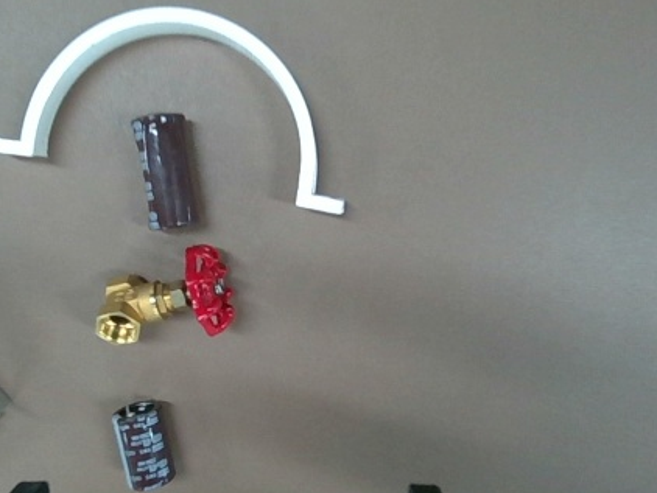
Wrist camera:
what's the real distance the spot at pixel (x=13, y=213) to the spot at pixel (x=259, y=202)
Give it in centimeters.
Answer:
Looks like 14.7 centimeters.
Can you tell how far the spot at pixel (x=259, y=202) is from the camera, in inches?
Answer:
I'd estimate 14.0 inches.
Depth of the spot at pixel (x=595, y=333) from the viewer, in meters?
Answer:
The camera is 0.379 meters from the spot at pixel (x=595, y=333).
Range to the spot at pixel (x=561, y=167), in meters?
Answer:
Maybe 0.367 meters.
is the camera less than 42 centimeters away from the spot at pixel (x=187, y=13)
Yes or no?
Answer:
yes
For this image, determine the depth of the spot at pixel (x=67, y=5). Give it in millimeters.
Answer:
Close to 336 millimeters.
